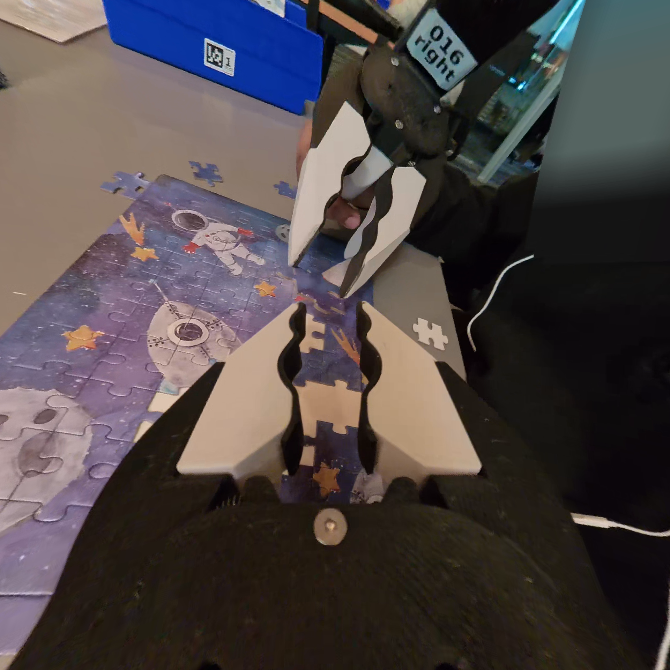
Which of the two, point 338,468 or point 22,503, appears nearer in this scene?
point 22,503

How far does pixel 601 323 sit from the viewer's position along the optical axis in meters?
0.21

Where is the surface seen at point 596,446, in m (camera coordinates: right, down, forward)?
(0.174, 0.074, 0.188)

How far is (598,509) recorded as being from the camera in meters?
0.17

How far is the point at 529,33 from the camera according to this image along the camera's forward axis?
157.8 cm

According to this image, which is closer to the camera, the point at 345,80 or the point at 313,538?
the point at 313,538

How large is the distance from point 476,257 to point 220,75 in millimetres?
463

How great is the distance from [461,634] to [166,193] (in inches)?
12.33

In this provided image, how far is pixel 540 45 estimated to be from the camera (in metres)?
3.59

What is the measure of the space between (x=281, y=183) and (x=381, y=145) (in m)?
0.18

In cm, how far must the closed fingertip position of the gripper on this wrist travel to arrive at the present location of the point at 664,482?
20.8

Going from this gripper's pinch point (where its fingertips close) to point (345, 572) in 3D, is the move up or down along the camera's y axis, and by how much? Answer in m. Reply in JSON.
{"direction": "down", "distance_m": 0.052}

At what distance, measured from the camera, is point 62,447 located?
0.13 metres

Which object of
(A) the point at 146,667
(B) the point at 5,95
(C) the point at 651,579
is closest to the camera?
(A) the point at 146,667

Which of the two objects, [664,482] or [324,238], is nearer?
[664,482]

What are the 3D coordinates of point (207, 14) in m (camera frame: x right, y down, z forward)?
(-0.167, -0.419, 0.367)

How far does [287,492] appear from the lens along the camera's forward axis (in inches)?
5.87

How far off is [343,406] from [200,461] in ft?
0.44

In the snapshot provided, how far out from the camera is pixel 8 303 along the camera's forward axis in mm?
152

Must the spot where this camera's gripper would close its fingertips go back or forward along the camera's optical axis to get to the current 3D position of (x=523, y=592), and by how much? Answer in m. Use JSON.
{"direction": "back", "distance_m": 0.110}

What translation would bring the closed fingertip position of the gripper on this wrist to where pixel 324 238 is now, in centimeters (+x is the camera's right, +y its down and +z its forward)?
(-1.1, -8.8, 14.4)

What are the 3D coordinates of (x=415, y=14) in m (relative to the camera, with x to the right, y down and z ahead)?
(0.341, -1.364, 1.197)

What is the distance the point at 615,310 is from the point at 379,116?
0.22 metres

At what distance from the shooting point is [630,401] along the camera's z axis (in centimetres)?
18.5

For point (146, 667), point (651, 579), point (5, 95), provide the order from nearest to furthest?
point (146, 667)
point (651, 579)
point (5, 95)

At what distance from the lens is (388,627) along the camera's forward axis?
0.04m

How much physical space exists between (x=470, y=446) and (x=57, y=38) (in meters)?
0.57
